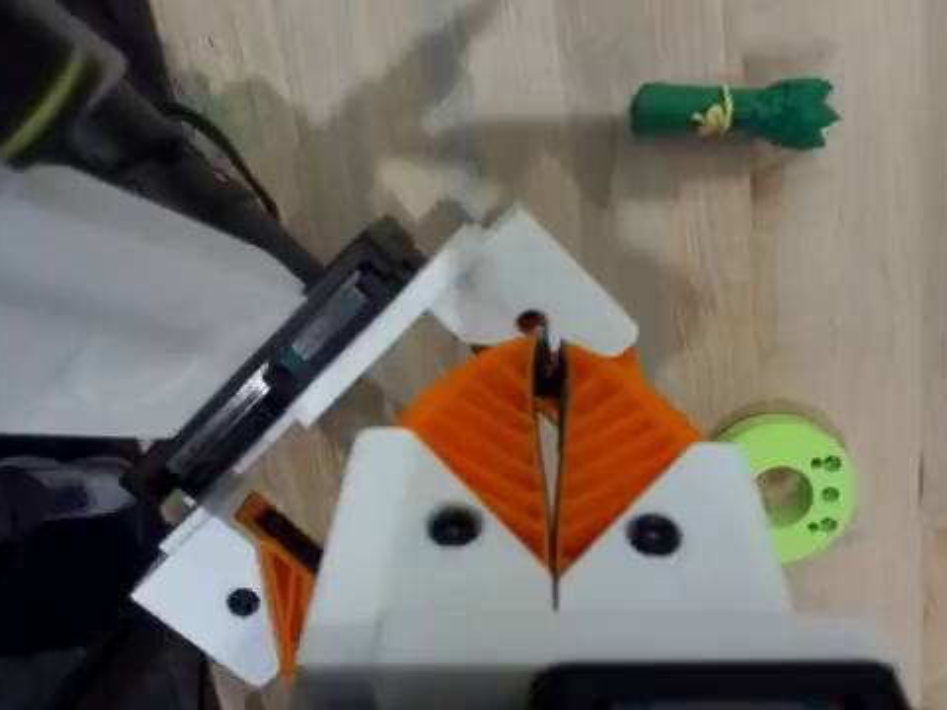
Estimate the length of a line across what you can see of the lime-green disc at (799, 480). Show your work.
True size ≈ 8.6 cm
Edges: (766, 414), (831, 543)
Size in the image = sqrt((831 - 766)^2 + (543 - 414)^2) = 144 px
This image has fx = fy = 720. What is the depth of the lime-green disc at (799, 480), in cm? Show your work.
Depth = focal length * true size / size in the image = 720 * 8.6 / 144 = 43.0 cm
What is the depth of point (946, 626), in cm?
45.0
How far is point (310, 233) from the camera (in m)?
0.38
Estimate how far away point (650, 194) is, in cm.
37.9
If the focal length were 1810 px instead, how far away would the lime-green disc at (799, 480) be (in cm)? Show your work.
Depth = focal length * true size / size in the image = 1810 * 8.6 / 144 = 108.1 cm
